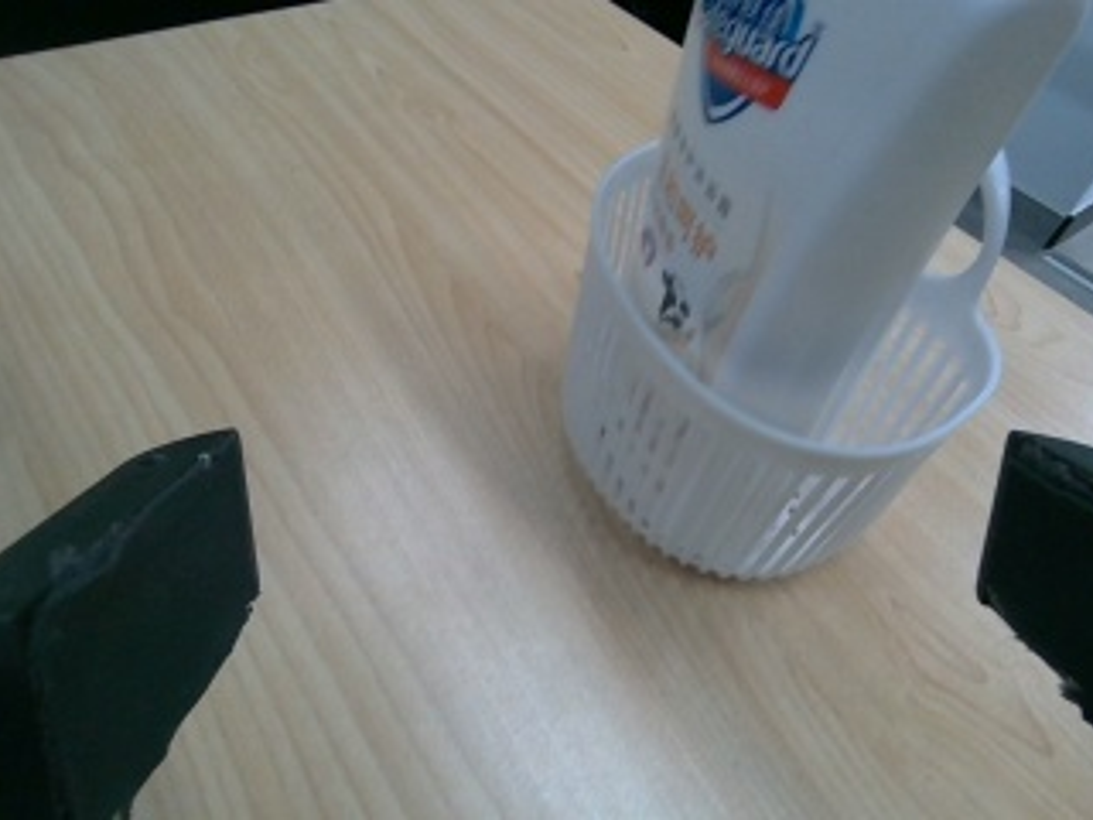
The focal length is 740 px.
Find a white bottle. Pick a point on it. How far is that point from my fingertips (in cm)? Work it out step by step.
Where the fingertips would meet: at (606, 466), depth ≈ 11.2 cm
White bottle: at (848, 104), depth ≈ 13.9 cm
Forward = object depth − fingertip depth = 13.9 − 11.2 = 2.7 cm
Right of the fingertips ≈ 4.8 cm
Down from the fingertips ≈ -6.6 cm
Total distance = √(forward² + right² + down²) = √(2.7² + 4.8² + (-6.6)²) = 8.6 cm
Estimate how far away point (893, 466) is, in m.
0.189
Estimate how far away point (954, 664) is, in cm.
24.4
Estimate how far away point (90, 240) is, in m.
0.341
